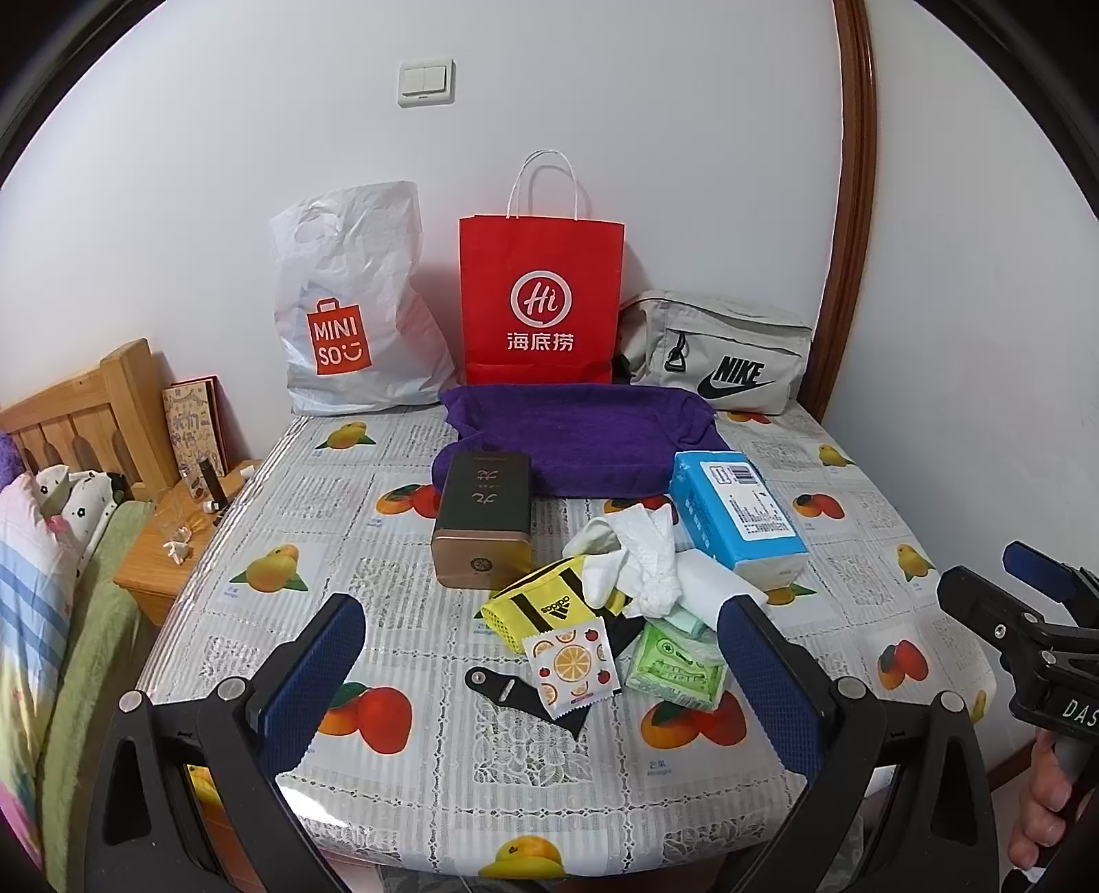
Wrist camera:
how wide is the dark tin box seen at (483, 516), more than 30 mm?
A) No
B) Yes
B)
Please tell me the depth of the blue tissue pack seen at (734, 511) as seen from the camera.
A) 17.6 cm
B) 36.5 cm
B)
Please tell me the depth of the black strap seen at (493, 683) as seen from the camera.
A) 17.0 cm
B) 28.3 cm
B)
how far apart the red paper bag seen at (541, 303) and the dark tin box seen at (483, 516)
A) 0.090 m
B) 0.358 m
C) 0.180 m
B)
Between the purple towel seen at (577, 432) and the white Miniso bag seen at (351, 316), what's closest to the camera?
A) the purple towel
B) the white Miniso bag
B)
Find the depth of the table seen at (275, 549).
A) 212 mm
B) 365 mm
B)
